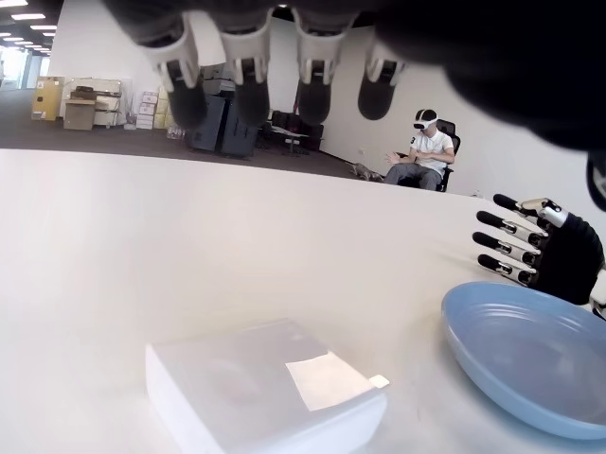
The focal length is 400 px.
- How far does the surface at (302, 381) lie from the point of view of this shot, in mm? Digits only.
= 116
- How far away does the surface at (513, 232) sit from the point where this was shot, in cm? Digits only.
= 33.6
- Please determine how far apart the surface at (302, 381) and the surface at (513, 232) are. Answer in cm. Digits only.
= 30.4
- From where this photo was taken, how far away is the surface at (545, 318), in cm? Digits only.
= 23.8
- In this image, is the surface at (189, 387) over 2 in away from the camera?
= yes
